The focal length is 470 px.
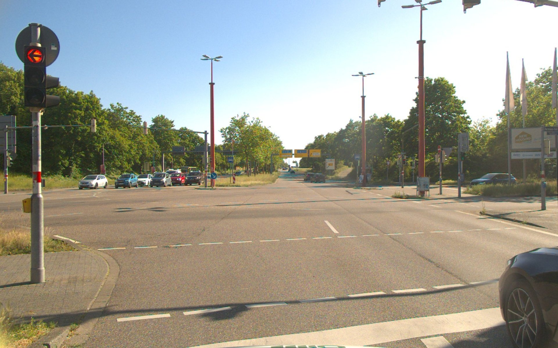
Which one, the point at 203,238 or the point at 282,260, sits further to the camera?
the point at 203,238

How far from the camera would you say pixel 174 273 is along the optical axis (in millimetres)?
7461

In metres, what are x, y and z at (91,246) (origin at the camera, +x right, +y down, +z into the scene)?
(-4.13, 1.55, 10.06)

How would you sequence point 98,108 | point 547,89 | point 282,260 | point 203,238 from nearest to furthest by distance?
1. point 282,260
2. point 203,238
3. point 547,89
4. point 98,108

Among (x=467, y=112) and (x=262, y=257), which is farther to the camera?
(x=467, y=112)

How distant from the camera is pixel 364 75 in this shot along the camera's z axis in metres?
55.8

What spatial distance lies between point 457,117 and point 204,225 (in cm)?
6221

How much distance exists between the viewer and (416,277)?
7.11 metres

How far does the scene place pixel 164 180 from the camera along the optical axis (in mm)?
50660

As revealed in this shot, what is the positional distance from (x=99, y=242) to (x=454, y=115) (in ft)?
197

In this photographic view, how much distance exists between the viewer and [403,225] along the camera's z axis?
14.0 metres

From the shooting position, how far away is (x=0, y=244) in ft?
30.1

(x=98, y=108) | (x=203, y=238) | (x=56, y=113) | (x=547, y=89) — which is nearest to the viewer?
(x=203, y=238)

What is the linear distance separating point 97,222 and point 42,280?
8040 millimetres

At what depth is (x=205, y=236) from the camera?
457 inches

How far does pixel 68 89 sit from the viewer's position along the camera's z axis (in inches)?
2635

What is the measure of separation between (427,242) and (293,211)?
8.41 m

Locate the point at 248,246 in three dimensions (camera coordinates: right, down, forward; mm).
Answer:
(-757, 1541, 10127)

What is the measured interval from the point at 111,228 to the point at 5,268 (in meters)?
5.41

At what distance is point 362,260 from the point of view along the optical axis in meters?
8.54

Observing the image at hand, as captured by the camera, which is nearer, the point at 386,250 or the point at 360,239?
the point at 386,250

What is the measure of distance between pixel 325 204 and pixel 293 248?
12679 millimetres

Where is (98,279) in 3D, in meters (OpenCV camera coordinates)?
(-2.75, 1.53, 6.97)
